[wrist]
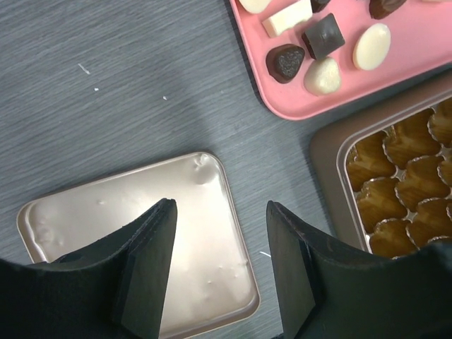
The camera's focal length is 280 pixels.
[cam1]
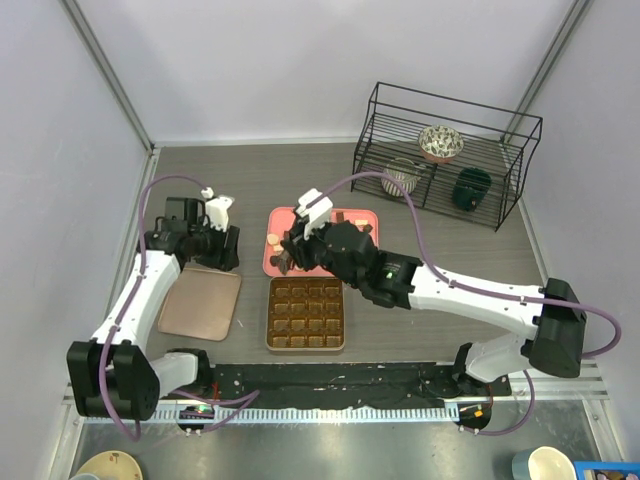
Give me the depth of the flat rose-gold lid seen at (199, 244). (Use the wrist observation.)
27.2 cm
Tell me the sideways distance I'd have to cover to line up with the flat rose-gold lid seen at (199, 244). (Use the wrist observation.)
left by 2.3 cm
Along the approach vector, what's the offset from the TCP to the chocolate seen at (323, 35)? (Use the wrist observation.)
14.4 cm
